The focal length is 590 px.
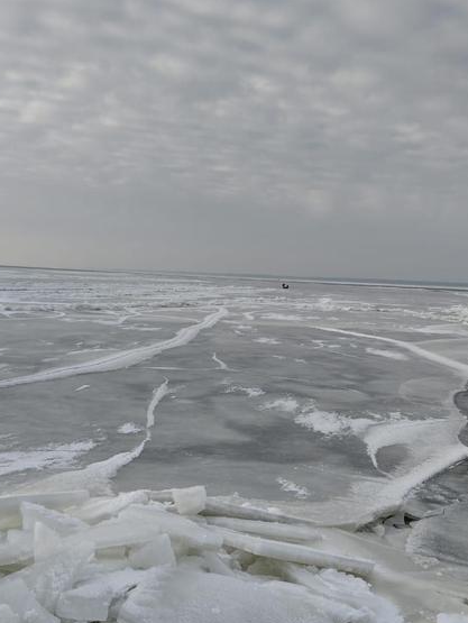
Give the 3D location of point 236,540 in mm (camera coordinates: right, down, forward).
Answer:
(14, 1395, 3555)

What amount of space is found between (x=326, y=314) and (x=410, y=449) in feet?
67.2

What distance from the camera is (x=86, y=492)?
4.23 meters

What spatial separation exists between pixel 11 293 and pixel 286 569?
107 ft

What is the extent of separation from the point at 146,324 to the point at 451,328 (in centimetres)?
1157

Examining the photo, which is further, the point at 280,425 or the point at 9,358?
the point at 9,358

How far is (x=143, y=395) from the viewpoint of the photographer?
8687mm

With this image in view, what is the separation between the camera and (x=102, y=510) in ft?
12.7

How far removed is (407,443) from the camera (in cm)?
664

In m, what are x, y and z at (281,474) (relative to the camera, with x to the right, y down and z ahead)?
(0.44, 1.54, 5.51)

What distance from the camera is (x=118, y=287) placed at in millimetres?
48191

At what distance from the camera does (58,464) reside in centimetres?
557

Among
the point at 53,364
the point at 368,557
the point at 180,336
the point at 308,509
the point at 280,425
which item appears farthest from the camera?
the point at 180,336

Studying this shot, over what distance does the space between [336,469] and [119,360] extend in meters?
6.79

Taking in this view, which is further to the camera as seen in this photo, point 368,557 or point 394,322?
point 394,322

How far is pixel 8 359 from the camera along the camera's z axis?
11289 mm

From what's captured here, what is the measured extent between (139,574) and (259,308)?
1044 inches

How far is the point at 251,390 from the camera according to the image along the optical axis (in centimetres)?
929

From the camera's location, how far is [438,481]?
5409mm

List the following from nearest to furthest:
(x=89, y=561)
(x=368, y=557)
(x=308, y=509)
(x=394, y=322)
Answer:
(x=89, y=561) → (x=368, y=557) → (x=308, y=509) → (x=394, y=322)

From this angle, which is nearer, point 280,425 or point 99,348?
point 280,425

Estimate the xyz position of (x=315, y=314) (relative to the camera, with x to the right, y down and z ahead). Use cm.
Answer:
(365, 19, 2633)

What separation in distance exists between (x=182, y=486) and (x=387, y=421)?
3.59 meters
